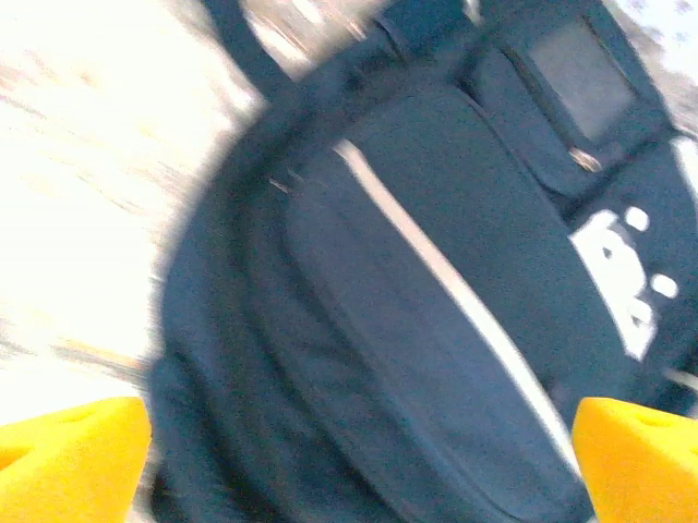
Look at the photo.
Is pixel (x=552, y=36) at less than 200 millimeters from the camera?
No
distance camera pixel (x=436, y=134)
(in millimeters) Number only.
250
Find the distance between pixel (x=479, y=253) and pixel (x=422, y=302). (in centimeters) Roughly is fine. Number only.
5
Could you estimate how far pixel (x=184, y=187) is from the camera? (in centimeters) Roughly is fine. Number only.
25
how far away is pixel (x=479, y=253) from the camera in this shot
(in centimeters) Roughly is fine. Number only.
24
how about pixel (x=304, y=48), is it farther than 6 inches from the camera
Yes
